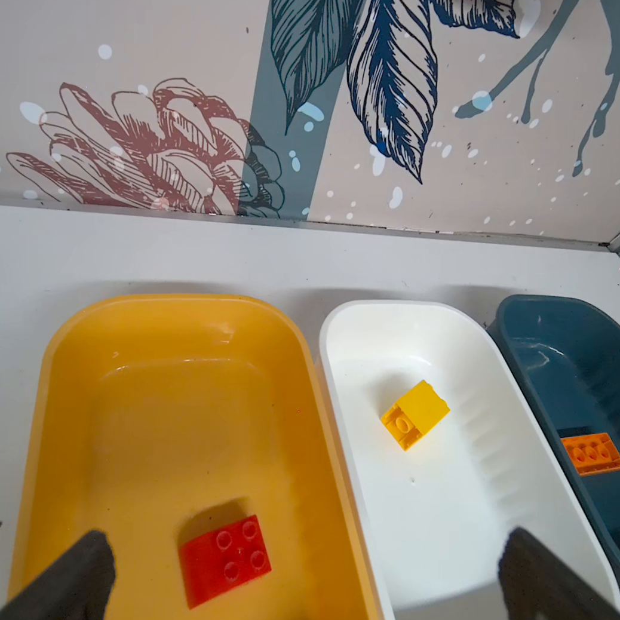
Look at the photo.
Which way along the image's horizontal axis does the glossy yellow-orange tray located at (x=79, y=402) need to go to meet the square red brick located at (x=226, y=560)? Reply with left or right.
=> right
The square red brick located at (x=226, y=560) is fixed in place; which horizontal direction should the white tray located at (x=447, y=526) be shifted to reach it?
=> left
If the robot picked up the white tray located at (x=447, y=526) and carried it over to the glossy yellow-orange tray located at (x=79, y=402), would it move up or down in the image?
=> up
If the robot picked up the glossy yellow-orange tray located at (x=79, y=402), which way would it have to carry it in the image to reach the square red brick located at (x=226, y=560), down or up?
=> down
